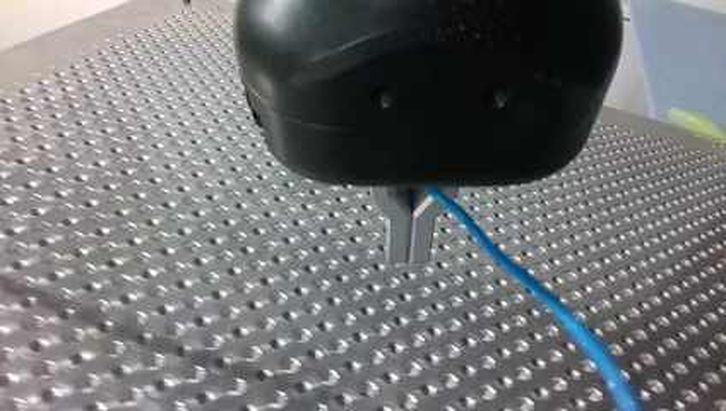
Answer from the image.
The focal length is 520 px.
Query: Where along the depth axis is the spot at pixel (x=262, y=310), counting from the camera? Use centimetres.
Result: 28.2 centimeters
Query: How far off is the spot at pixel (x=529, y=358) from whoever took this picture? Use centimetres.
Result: 29.5 centimeters
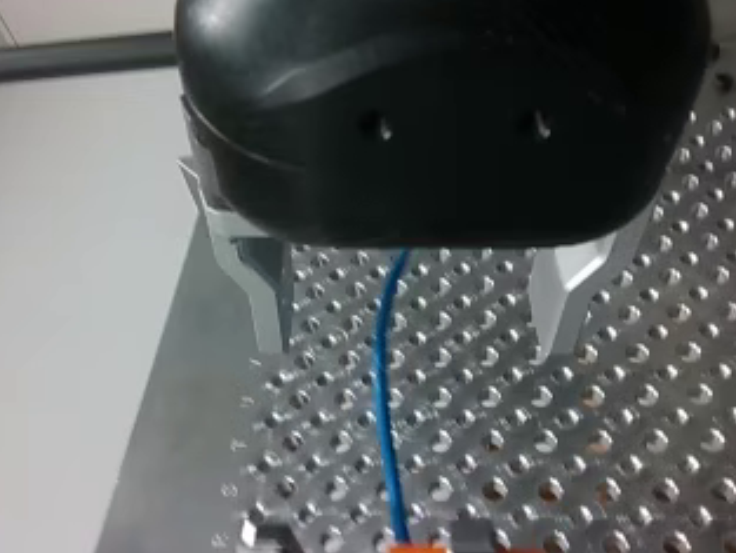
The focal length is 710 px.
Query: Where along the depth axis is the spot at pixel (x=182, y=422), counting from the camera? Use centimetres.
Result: 30.3 centimeters
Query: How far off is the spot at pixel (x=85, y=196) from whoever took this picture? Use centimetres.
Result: 153.0 centimeters
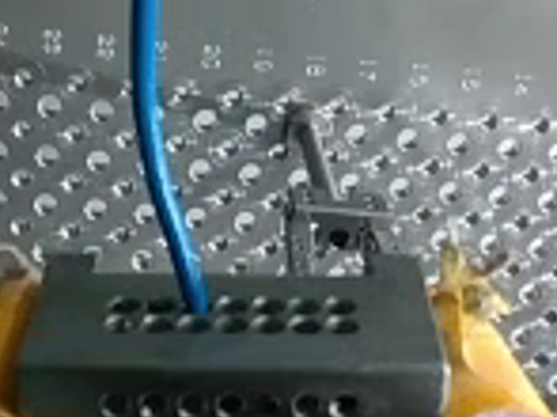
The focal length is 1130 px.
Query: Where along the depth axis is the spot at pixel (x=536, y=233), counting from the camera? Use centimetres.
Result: 46.1 centimeters
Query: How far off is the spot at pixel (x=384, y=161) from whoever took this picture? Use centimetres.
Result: 45.1 centimeters
